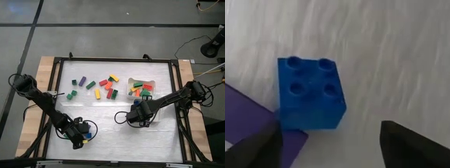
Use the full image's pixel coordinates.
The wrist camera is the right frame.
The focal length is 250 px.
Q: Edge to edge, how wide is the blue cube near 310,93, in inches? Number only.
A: 1.2
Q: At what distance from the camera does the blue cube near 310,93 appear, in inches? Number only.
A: 4.6
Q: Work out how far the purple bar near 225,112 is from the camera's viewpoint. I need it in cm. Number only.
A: 12.5
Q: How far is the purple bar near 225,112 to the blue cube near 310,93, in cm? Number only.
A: 4.4
